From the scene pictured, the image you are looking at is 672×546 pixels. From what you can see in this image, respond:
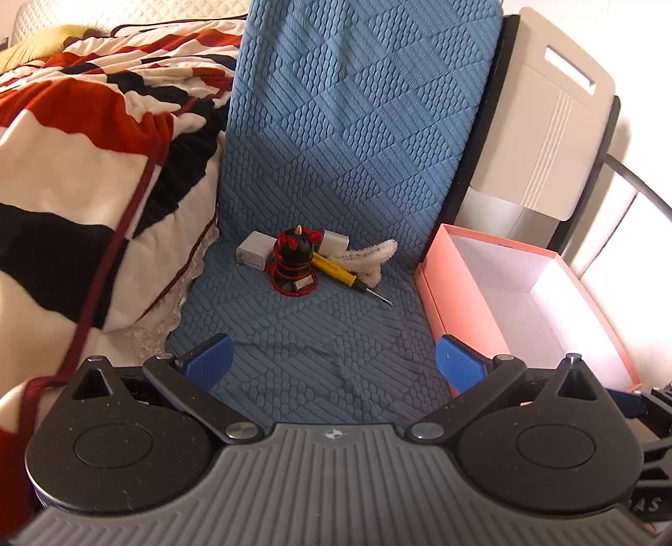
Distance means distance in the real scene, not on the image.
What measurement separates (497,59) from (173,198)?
465 mm

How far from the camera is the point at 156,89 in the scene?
0.39 m

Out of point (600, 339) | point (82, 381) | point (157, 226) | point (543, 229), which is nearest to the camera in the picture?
point (82, 381)

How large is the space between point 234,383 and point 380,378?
173 millimetres

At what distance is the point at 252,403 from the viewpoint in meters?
0.30

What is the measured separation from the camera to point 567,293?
492mm

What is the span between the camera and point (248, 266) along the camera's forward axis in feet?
1.51

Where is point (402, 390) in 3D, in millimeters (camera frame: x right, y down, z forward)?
(77, 148, 362)

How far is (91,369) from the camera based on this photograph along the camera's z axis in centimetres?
7.3

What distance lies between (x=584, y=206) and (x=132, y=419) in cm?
72.7

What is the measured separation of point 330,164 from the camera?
44.2 centimetres

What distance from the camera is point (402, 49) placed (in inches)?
13.59

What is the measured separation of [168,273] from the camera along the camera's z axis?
305mm

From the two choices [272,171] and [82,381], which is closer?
[82,381]

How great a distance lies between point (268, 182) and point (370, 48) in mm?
240

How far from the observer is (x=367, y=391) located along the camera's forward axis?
35.1cm

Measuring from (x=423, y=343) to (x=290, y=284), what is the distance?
0.21 metres

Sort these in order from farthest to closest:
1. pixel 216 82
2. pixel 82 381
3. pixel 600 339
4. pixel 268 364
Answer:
pixel 216 82
pixel 600 339
pixel 268 364
pixel 82 381

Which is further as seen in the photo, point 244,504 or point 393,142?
point 393,142

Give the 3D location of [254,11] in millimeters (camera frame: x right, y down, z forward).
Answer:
(-109, -331, 296)

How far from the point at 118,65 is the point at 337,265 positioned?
68.1cm

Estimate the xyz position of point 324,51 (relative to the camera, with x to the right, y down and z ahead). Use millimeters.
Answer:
(-19, -283, 345)

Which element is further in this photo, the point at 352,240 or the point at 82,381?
the point at 352,240
